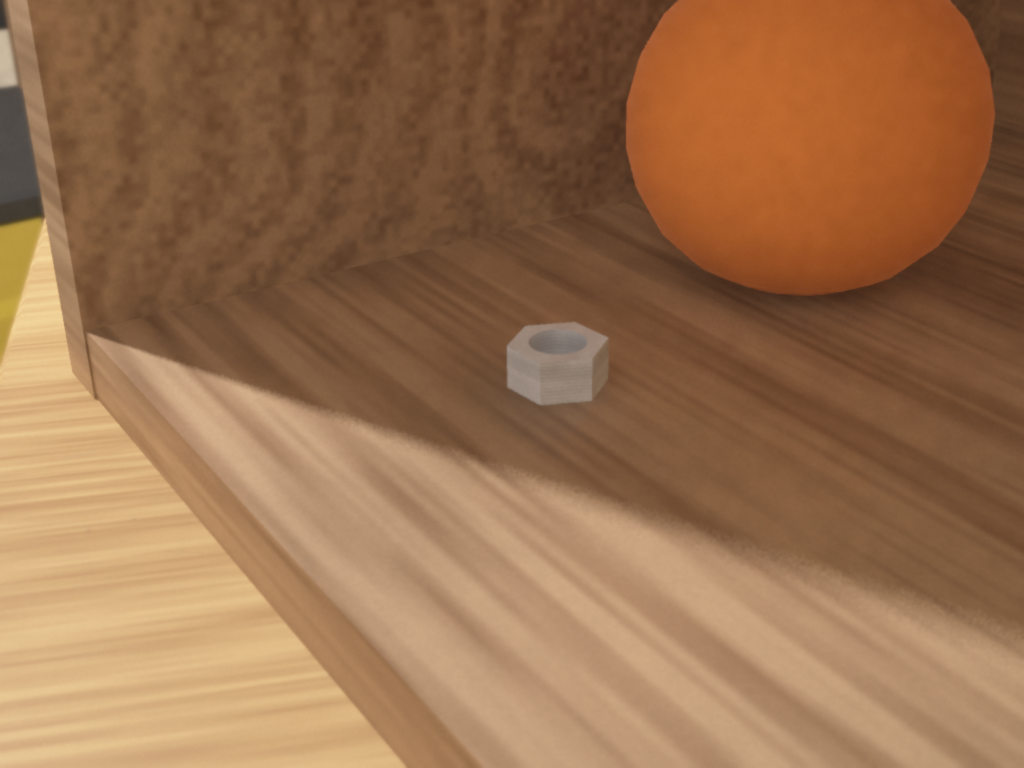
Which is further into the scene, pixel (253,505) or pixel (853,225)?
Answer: It's pixel (853,225).
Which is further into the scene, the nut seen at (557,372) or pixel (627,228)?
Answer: It's pixel (627,228).
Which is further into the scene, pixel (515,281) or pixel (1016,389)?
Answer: It's pixel (515,281).
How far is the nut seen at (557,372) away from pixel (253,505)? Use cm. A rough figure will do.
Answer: About 6 cm.
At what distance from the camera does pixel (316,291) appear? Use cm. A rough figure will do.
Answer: 30 cm or so.
